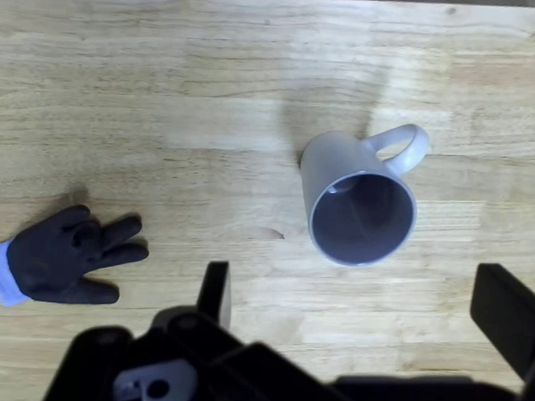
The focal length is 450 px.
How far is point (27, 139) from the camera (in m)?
0.438
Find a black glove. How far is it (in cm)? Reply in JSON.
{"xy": [57, 259], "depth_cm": 48.1}
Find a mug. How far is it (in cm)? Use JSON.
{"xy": [330, 162], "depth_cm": 37.3}
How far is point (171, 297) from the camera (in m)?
0.534
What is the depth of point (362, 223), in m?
0.411
